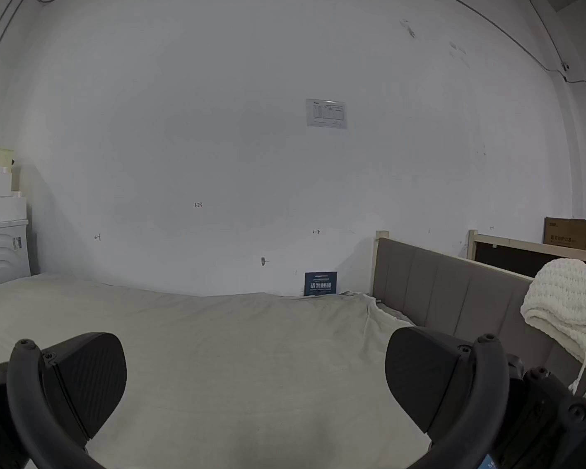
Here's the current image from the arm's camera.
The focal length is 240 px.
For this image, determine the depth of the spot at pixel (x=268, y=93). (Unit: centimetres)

110.0 centimetres

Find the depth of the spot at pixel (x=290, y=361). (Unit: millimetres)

637 millimetres

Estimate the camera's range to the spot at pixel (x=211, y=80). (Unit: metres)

1.040 metres

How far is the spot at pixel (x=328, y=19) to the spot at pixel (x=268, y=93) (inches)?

28.9 inches

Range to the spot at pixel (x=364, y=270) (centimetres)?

129.0 centimetres

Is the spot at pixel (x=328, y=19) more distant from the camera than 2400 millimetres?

no

